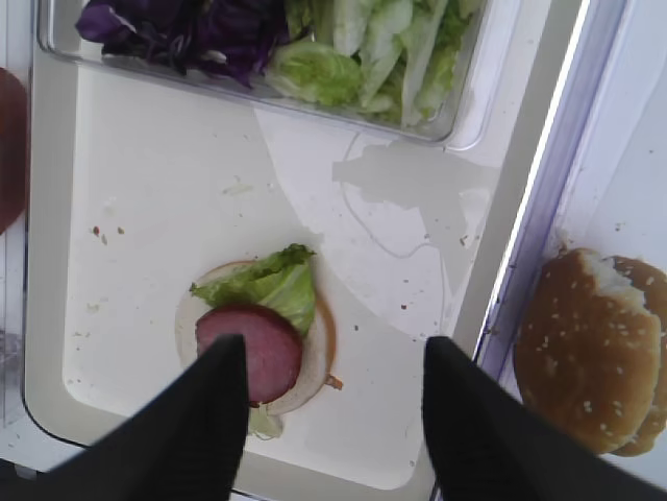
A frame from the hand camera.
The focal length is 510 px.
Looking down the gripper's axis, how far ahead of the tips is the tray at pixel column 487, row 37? Looks like 16.0 cm.
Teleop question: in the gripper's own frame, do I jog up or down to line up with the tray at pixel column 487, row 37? In the tool frame, pointing straight at the tray at pixel column 487, row 37 requires the gripper to move up.
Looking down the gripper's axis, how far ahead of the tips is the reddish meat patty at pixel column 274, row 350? Looks like 12.7 cm.
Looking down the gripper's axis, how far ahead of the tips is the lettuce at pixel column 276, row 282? Looks like 13.4 cm.
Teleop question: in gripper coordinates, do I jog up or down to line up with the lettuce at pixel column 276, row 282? To aim directly at the lettuce at pixel column 276, row 282, the end effector must shift, in its own frame, down.
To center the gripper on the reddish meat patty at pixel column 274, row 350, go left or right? Left, that's it.
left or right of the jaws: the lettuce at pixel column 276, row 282 I'd say left.
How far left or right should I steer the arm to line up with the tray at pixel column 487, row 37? Something like 7.2 cm to the right.
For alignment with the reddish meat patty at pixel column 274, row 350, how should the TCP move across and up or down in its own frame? It's 3.2 cm to the left and 8.0 cm down.
